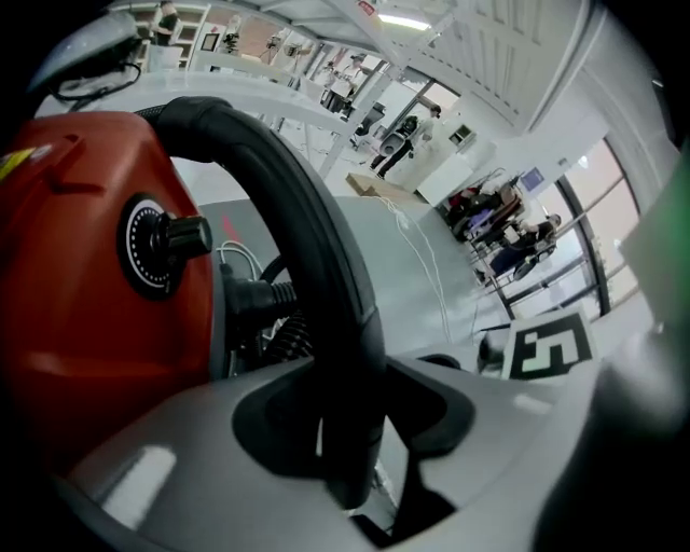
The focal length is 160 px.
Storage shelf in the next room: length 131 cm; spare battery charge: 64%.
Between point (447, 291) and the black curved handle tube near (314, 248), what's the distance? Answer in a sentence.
The direct distance between point (447, 291) and the black curved handle tube near (314, 248) works out to 1.34 meters.

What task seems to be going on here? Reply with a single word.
Vacuuming

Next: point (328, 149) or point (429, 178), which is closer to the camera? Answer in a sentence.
Looking at point (328, 149) and point (429, 178), the camera sits closer to point (328, 149).

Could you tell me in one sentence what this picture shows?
A fisheye view of a bright workspace shows a red machine with a black dial and a thick black curved tube up close, with several people in the background.

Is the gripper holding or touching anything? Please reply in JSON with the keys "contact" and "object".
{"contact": true, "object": "black curved handle or tube"}

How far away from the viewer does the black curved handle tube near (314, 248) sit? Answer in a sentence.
The camera is separated from the black curved handle tube near (314, 248) by 0.06 meters.

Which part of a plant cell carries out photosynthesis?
The chloroplast

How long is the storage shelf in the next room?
131 cm

